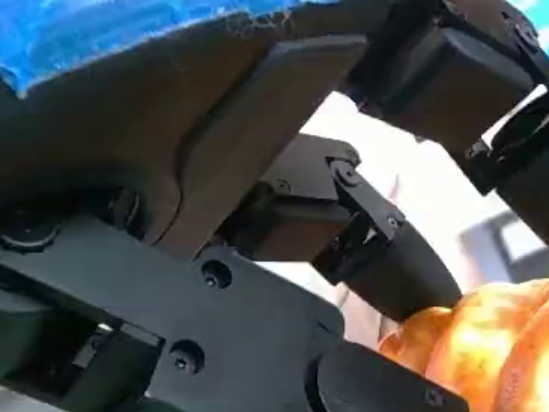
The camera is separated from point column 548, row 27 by 0.968 m.
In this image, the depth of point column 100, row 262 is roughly 0.066 m.
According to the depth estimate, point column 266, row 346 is 0.072 m from the camera.
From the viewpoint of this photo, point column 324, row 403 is 0.070 m away.
